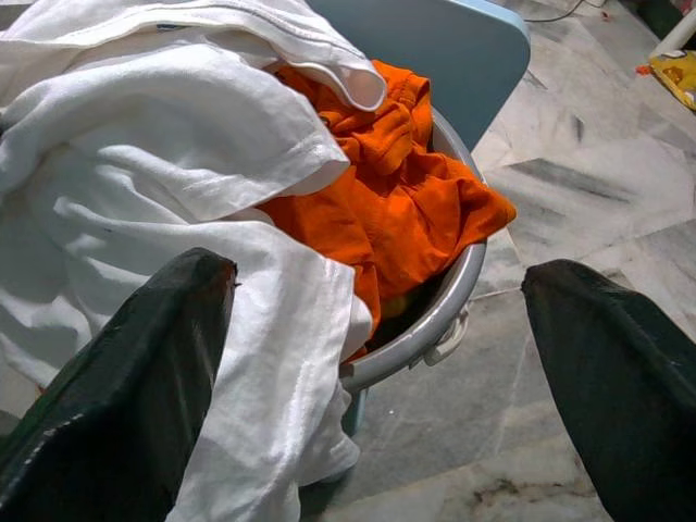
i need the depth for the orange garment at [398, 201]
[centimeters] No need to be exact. Around 33 cm
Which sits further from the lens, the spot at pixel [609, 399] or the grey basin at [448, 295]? The grey basin at [448, 295]
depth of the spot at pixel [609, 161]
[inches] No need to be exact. Around 47 in
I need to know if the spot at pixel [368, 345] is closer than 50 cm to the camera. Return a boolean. True
